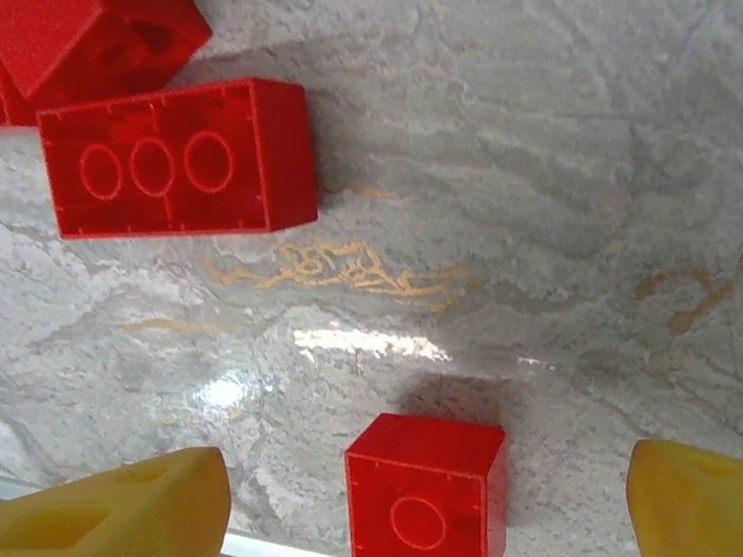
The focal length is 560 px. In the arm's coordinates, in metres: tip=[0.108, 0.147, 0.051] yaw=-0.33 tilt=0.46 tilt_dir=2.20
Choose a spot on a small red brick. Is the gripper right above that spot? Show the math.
Small red brick: pixel (423, 525)
Where the gripper would land: (492, 384)
Offset right in the picture ≈ -0.010 m
Offset up in the picture ≈ -0.024 m
Picture right, in the arm's axes = (cos(yaw), sin(yaw)) = (cos(-0.33), sin(-0.33)) = (0.946, -0.324)
Picture up, in the arm's axes = (-sin(yaw), cos(yaw)) = (0.324, 0.946)
Move = offset right × picture right + offset up × picture up = -0.010 × (0.946, -0.324) + (-0.024) × (0.324, 0.946) = (-0.017, -0.019) m
Goal = tip + move = (0.108, 0.147) + (-0.017, -0.019) = (0.091, 0.128) m
Length of the move = √((-0.017)² + (-0.019)²) = 0.025 m
Lined up (within 0.02 m)? 0.025 ≥ 0.02, so no
